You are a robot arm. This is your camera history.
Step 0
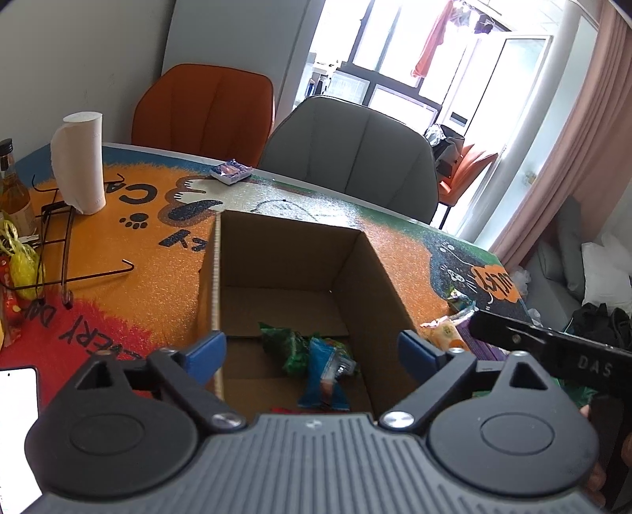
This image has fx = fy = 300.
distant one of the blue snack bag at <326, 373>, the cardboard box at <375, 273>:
the cardboard box
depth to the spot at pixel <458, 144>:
171.0 cm
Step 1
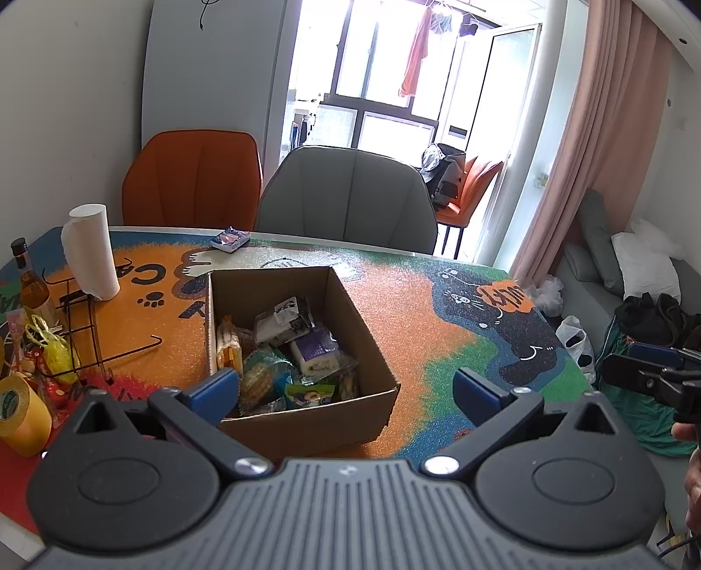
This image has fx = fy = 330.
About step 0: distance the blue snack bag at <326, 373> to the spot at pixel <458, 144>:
199.2 cm
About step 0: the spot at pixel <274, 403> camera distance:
23.6 cm
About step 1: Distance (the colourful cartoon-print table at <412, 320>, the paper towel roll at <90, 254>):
50.6 cm
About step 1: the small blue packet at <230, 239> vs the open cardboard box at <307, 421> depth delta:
33.5 cm
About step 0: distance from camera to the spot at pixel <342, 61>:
251.7 cm
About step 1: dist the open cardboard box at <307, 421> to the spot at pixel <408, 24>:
345.0 cm
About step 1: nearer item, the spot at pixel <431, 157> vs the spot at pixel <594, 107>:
the spot at pixel <594, 107>
